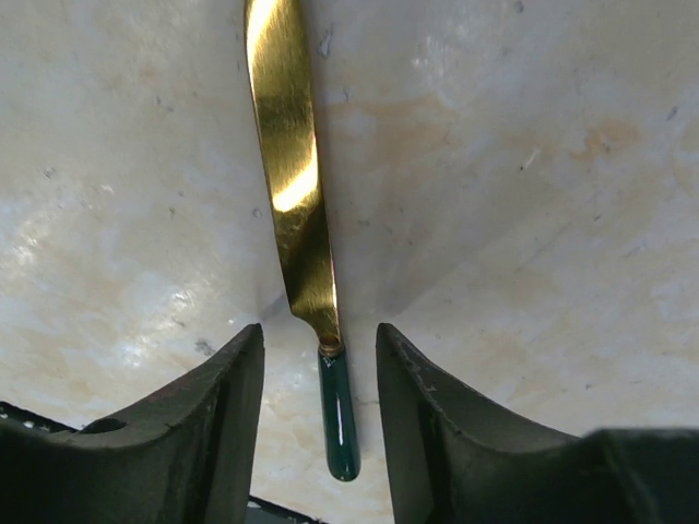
I'd like to know which is nearer the camera: the surface at [26, 137] or the surface at [474, 251]. Answer in a sentence.
Answer: When the surface at [26, 137] and the surface at [474, 251] are compared by distance to the camera, the closer is the surface at [26, 137].
Find the depth of the surface at [127, 305]. Use cm. Answer in a sentence.
Answer: The distance between the lens and the surface at [127, 305] is 14.4 cm.
Work out how far the surface at [605, 216] is from the camera's viewpoint. Use cm. Answer in a sentence.
Answer: The camera sees the surface at [605, 216] at a depth of 13.2 cm.
